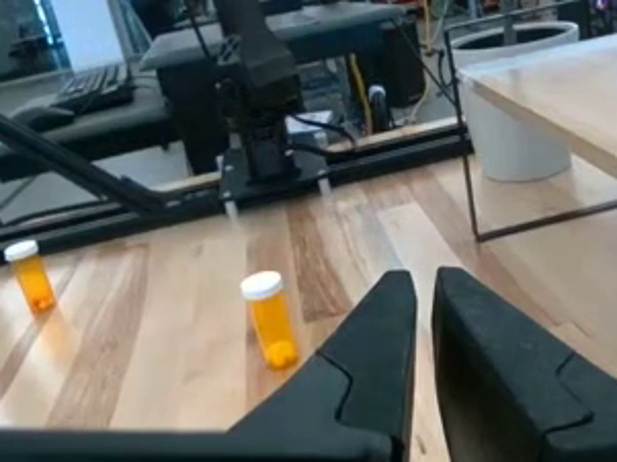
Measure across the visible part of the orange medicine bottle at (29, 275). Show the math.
Actual size ≈ 6.6 cm
Edges: (18, 242), (41, 311)
Size in the image = √((41 - 18)² + (311 - 242)²) = 73 px
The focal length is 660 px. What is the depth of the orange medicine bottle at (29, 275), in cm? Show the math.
Distance = focal length × actual size / size in the image = 660 × 6.6 / 73 = 59.7 cm
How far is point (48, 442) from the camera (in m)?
0.034
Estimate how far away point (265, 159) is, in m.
0.757
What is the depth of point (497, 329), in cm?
8.0
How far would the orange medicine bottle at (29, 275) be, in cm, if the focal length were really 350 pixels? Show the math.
Distance = focal length × actual size / size in the image = 350 × 6.6 / 73 = 31.6 cm
